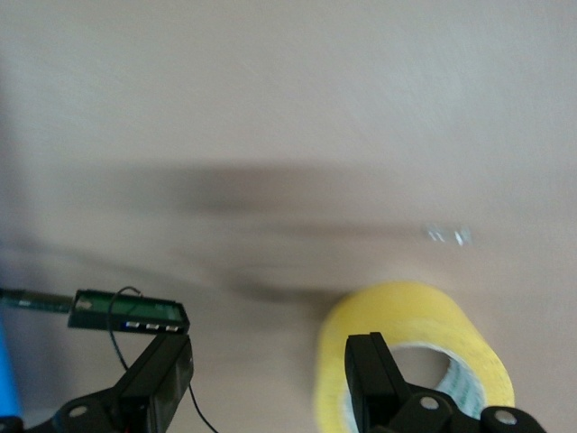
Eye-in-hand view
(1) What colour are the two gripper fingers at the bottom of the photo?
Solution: The gripper fingers are black.
(2) How long would a straight line from the spot at x=213, y=128 to the tape seen at x=405, y=317 be? I need it in cm. A rough figure will do.
Solution: ~16 cm
(3) The spot at x=142, y=183 and the tape seen at x=405, y=317: which is further from the camera?
Solution: The spot at x=142, y=183
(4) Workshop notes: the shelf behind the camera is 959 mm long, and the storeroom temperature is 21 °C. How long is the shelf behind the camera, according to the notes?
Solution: 959 mm long
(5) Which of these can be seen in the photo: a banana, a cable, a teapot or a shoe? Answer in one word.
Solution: Cable
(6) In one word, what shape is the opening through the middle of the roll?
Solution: Round
